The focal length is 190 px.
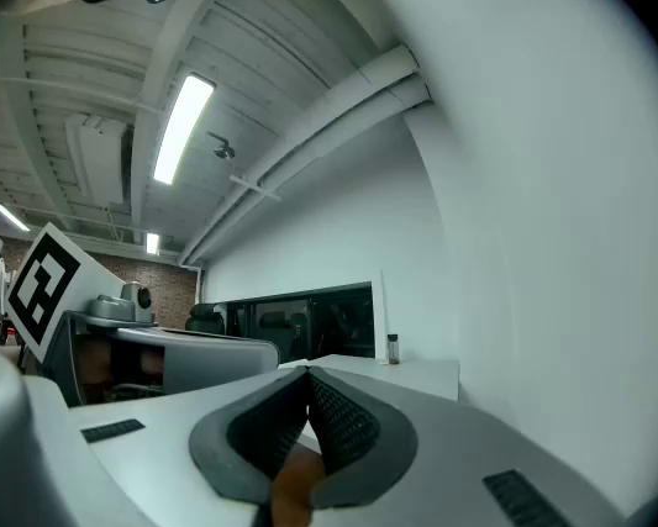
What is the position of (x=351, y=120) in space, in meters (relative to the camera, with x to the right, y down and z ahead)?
(0.186, -1.057, 1.216)

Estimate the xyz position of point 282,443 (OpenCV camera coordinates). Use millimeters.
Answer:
(-21, 89, 67)

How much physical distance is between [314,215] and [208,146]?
4.974ft

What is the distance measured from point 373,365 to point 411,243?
908 millimetres

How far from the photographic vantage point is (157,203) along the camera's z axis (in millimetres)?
2344

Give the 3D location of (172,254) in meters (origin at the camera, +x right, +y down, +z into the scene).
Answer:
(-3.794, -0.276, 3.636)

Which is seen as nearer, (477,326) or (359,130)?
(477,326)

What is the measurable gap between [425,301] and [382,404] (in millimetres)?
1352

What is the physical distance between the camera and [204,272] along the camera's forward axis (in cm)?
423.8

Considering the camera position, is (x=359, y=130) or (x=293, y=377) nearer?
(x=293, y=377)

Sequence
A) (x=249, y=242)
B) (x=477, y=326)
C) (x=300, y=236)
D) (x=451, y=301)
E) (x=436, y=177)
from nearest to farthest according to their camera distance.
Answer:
(x=477, y=326)
(x=436, y=177)
(x=451, y=301)
(x=300, y=236)
(x=249, y=242)

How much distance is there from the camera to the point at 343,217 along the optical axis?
1.807 m

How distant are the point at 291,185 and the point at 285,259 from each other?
1.072 m

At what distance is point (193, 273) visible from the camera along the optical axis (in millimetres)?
4105

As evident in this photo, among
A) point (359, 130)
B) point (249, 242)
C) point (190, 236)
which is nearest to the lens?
point (359, 130)

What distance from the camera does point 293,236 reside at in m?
2.222

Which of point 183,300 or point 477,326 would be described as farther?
point 183,300

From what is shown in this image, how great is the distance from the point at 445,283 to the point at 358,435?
1361 mm

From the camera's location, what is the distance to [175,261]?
376.2 centimetres

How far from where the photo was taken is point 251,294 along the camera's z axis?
2562 mm

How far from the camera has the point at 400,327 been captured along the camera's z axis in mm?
1284

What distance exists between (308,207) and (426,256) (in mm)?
1416

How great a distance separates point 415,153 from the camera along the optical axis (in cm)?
146.1
